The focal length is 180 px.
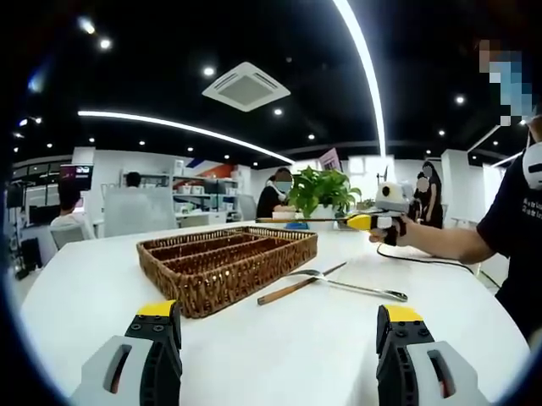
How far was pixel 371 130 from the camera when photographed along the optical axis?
3335mm

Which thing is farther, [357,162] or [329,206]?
[357,162]

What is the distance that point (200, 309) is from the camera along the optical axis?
0.163m

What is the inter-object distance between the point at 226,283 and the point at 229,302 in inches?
1.04

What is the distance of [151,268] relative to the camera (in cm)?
21.1

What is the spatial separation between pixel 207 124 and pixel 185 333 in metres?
3.834

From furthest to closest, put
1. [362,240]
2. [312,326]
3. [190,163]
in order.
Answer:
[190,163] > [362,240] > [312,326]

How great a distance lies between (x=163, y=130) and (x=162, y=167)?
1.207 meters

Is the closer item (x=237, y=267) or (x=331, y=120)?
(x=237, y=267)

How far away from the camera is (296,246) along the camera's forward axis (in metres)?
0.334

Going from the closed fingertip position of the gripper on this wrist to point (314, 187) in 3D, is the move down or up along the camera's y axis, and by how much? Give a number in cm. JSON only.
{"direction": "up", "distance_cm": 18.9}

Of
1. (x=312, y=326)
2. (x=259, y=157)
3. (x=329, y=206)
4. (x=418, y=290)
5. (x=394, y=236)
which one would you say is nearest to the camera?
(x=312, y=326)

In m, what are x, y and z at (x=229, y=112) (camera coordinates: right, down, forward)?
(-0.936, -1.939, 2.748)

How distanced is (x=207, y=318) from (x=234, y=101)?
8.932 feet

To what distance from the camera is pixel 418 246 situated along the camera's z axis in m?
0.326

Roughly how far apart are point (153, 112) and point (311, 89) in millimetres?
2715

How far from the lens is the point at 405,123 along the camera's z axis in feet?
8.649

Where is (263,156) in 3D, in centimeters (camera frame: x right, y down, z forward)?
(-52.5, -195.9, 536.4)

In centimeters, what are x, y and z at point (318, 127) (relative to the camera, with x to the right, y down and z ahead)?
(83.1, -198.5, 347.5)

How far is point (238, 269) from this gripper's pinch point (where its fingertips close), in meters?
0.100

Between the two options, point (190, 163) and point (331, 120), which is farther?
point (190, 163)

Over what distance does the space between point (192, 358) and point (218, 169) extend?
5690mm

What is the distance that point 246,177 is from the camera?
5.643 metres

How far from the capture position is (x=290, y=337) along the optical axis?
14.3cm

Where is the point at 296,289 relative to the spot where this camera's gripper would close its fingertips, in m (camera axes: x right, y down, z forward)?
(0.026, 0.053, 0.121)

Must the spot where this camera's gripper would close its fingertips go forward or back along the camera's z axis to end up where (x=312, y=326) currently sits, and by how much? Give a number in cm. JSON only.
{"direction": "forward", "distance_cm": 3.4}

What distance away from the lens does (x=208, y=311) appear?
17.1 cm
